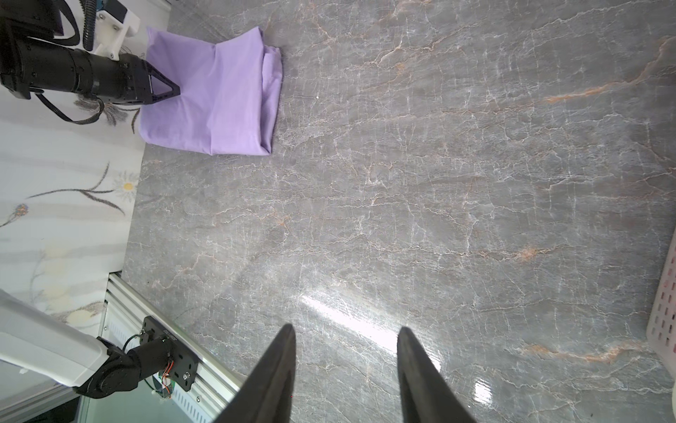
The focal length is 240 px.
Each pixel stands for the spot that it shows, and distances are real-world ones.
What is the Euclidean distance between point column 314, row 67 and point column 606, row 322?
Around 49.4 cm.

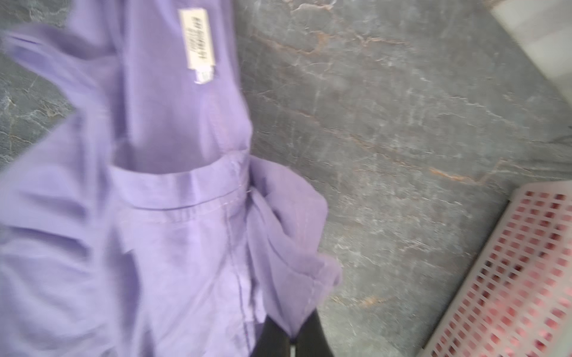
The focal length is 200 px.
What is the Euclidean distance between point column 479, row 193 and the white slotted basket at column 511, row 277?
Around 9.3 cm.

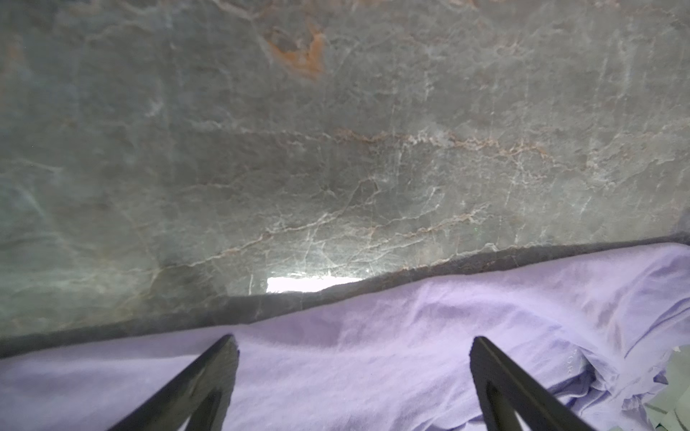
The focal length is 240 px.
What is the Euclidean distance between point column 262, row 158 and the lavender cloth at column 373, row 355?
Around 11.4 cm.

